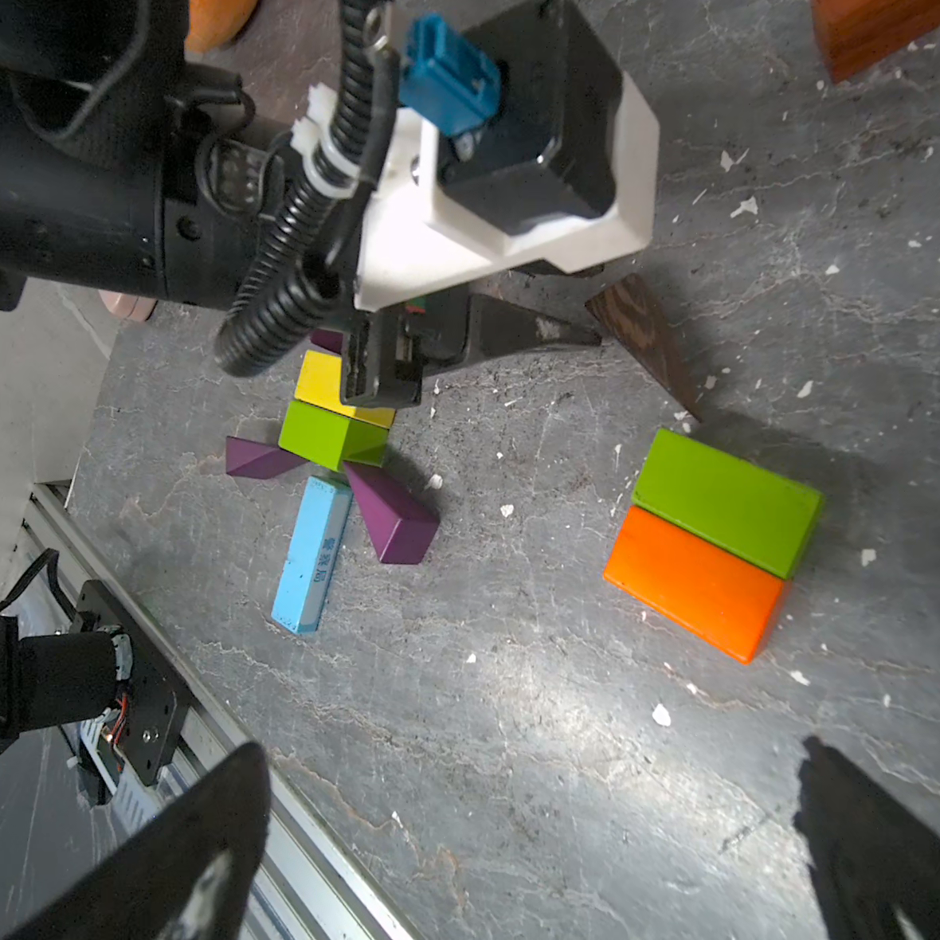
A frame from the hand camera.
To bring the tool in line with the green brick near column 726, row 503, nudge it right.
Ignoring sideways offset, the green brick near column 726, row 503 is ahead of the fingertips along the gripper's axis by 4.0 in.
